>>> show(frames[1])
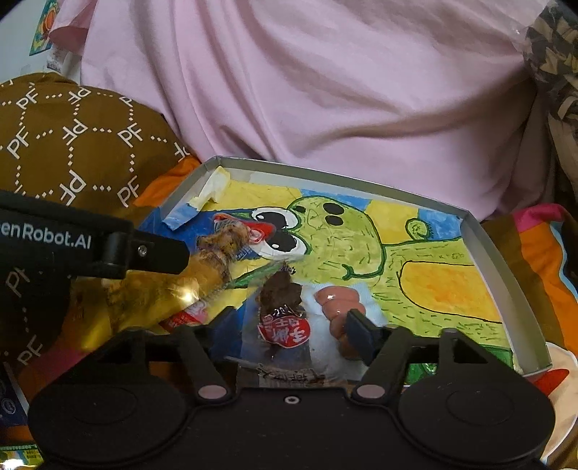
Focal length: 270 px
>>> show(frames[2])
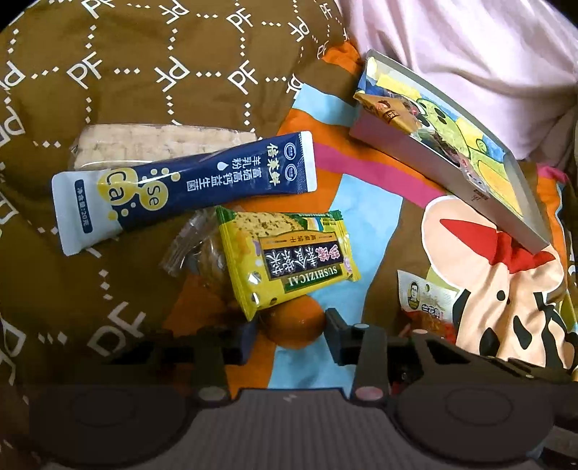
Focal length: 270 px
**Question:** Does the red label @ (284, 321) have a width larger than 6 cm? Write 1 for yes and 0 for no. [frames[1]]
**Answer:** 0

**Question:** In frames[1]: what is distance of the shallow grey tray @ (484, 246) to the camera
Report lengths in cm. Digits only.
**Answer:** 26.5

